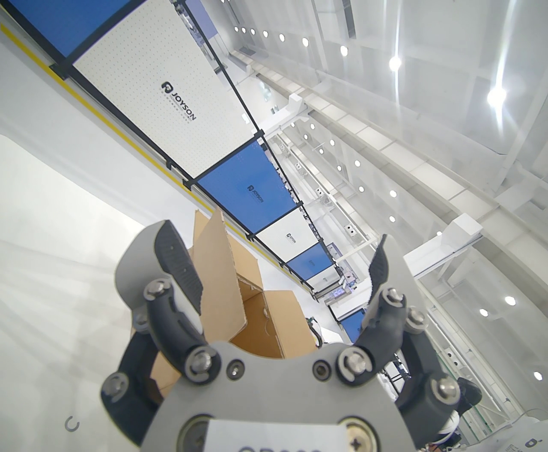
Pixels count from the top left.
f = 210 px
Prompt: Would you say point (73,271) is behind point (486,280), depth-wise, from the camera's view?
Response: No

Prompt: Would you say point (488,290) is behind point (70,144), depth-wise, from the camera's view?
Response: Yes

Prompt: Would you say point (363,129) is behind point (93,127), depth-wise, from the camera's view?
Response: Yes

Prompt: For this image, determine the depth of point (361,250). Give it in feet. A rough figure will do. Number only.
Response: 27

